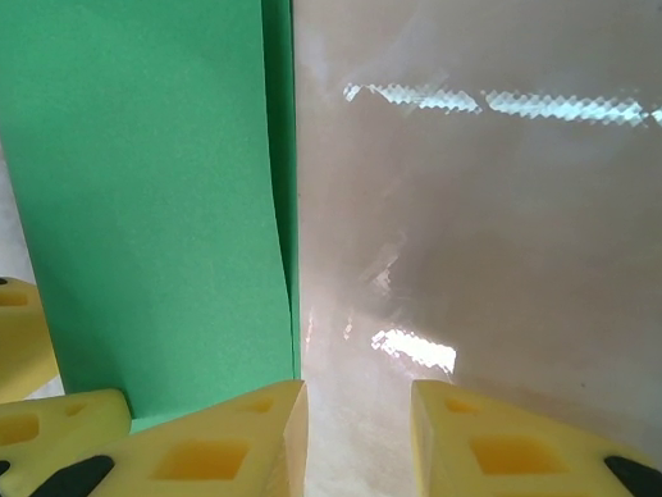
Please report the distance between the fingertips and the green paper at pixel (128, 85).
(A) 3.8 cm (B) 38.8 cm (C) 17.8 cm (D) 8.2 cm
D
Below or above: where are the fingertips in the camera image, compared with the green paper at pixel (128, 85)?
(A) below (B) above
A
